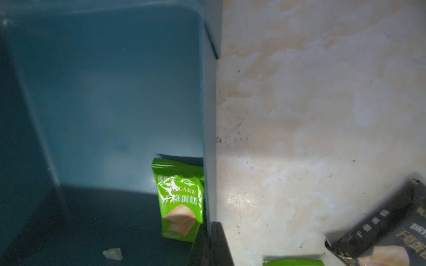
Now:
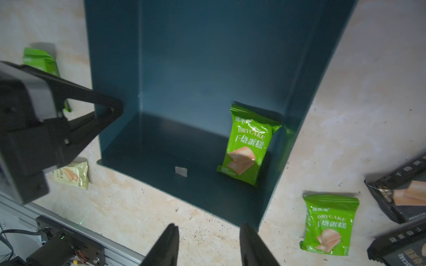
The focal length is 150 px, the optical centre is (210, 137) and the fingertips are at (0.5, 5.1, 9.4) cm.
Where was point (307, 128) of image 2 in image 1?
[249, 188]
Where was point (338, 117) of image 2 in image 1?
[279, 174]
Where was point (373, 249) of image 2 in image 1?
out of view
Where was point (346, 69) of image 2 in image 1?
[273, 123]
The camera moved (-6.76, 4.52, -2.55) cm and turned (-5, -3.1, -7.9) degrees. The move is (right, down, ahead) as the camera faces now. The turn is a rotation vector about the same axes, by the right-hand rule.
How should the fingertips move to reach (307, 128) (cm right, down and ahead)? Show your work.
In image 1: (249, 188)
Lens distortion: small
Corrected for the turn = (249, 188) rotated by (5, 3.1, 7.9) degrees = (250, 180)
Parallax in x = 250 - 307 = -57 px
Pixels from centre = 250 - 210 = 40 px
Depth = (focal length * move right - pixels from centre * move ahead) / parallax = (150 * (-6.76) - 40 * (-2.55)) / (-57) = (-1014 - (-102)) / (-57) = -912 / (-57) = 16.0 cm
Right of the camera = (x - centre x) * depth / focal length = (307 - 210) * 16.0 / 150 = 10.3 cm
Down from the camera = (y - centre y) * depth / focal length = (128 - 137) * 16.0 / 150 = -1.0 cm
Offset = (right, down, depth) - fingertips = (10.3, -1.0, 16.0) - (0.5, 5.1, 9.4) = (9.8, -6.1, 6.6) cm
Between the fingers? no
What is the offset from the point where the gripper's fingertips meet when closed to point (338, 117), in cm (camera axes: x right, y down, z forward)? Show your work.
In image 1: (279, 174)
Lens distortion: small
Corrected for the turn = (279, 174) rotated by (5, 3.1, 7.9) degrees = (283, 171)
Parallax in x = 283 - 338 = -55 px
Pixels from centre = 283 - 210 = 73 px
Depth = (focal length * move right - pixels from centre * move ahead) / parallax = (150 * (-6.76) - 73 * (-2.55)) / (-55) = (-1014 - (-186.15)) / (-55) = -827.85 / (-55) = 15.1 cm
Right of the camera = (x - centre x) * depth / focal length = (338 - 210) * 15.1 / 150 = 12.9 cm
Down from the camera = (y - centre y) * depth / focal length = (117 - 137) * 15.1 / 150 = -2.0 cm
Offset = (right, down, depth) - fingertips = (12.9, -2.0, 15.1) - (0.5, 5.1, 9.4) = (12.4, -7.1, 5.7) cm
Between the fingers? no
